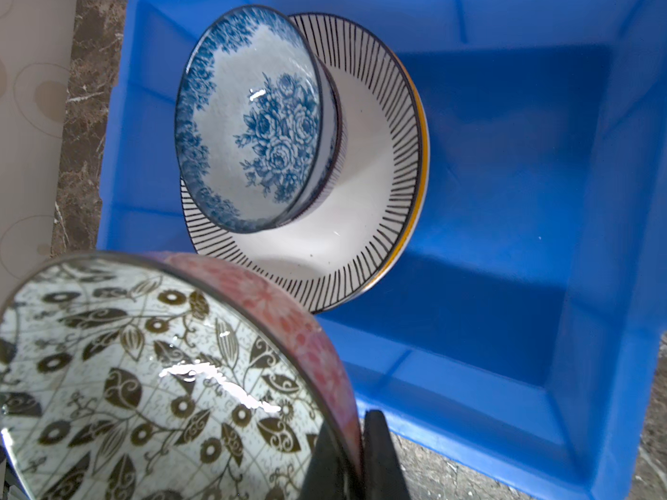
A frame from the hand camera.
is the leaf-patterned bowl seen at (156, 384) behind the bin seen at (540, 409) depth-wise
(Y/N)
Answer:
N
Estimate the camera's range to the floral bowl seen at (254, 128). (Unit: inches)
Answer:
It's roughly 9.3in from the lens.
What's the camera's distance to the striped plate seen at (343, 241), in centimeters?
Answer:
That's 24.1cm.
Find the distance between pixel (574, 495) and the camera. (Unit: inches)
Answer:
About 4.9in from the camera.
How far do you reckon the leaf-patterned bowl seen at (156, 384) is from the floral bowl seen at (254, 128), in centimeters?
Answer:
~16.8cm
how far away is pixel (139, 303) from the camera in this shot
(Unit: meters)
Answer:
I'd estimate 0.120m.
